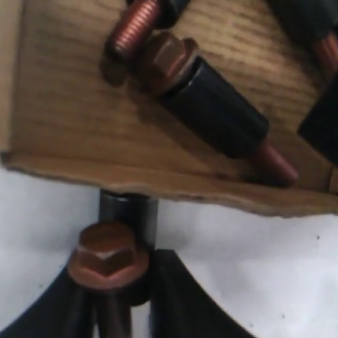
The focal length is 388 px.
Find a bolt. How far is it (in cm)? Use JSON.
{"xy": [108, 265], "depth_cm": 9.3}
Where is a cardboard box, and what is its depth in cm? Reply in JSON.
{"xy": [57, 126], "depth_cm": 11.1}
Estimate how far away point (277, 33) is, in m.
0.141
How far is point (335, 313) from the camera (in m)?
0.166
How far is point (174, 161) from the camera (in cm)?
12.8
